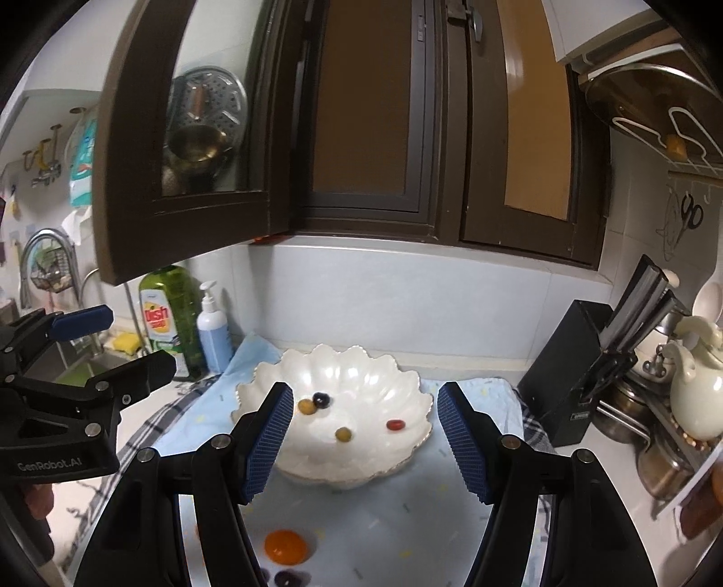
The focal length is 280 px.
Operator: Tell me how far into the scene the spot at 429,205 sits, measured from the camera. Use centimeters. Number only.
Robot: 53.0
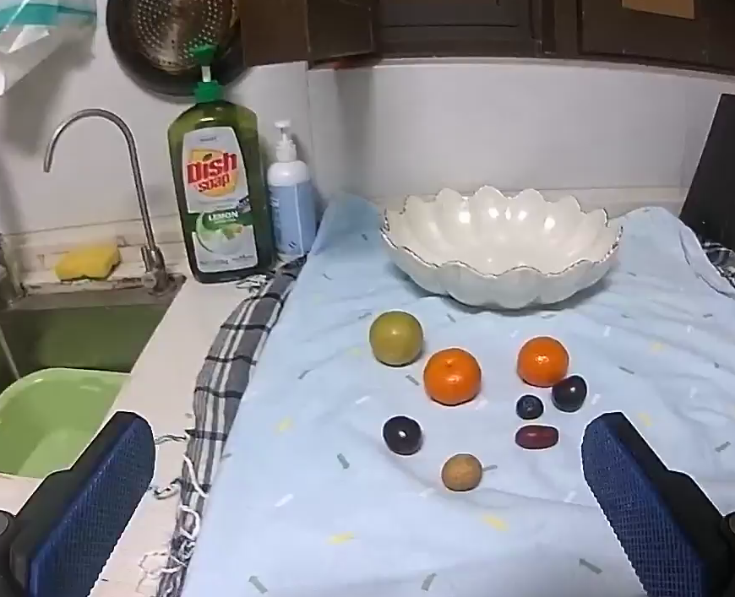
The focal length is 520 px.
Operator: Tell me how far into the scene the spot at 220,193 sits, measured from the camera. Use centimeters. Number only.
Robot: 59.3
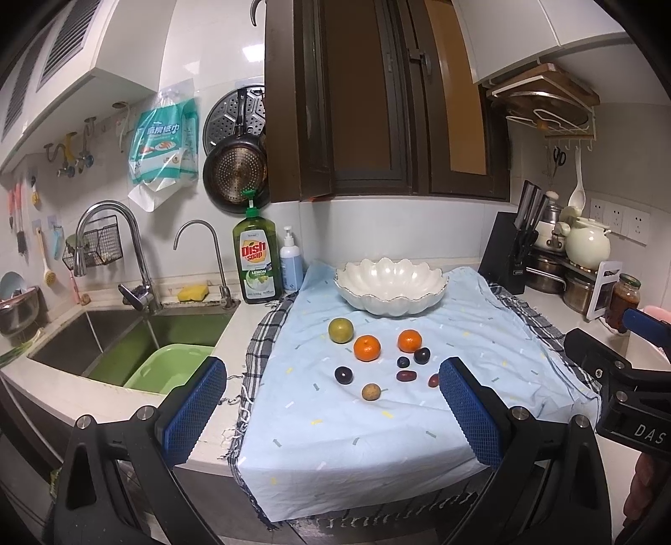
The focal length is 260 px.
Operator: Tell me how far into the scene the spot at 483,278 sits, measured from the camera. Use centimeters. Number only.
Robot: 69.1
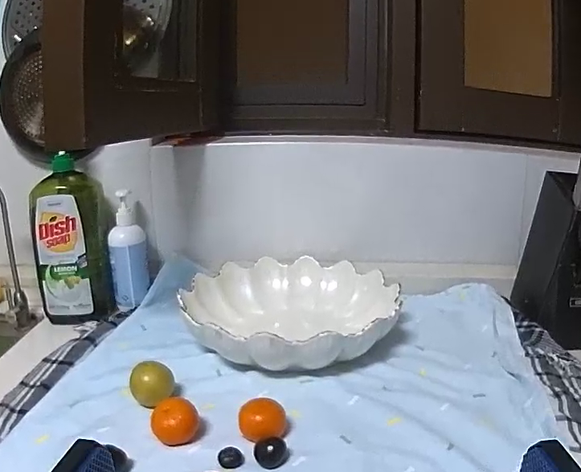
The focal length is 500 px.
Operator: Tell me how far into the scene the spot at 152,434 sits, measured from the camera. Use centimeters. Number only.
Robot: 43.3
